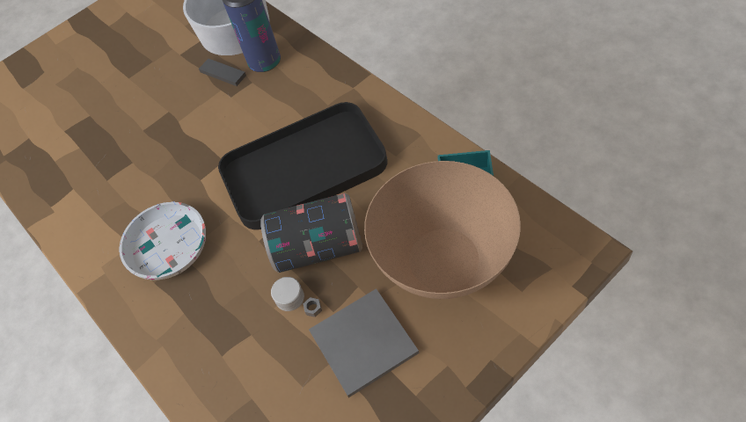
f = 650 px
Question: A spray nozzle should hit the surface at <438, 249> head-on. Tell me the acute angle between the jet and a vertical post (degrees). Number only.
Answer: 0

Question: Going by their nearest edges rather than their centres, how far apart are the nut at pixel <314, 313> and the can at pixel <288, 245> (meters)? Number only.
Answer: 0.04

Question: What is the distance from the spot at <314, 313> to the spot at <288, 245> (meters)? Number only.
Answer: 0.09

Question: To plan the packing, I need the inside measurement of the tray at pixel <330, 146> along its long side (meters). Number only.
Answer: 0.21

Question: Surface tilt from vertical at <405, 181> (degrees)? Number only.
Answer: 16

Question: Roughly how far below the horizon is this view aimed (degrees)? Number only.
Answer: 57

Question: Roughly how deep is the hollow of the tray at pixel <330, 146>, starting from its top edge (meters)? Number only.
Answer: 0.02

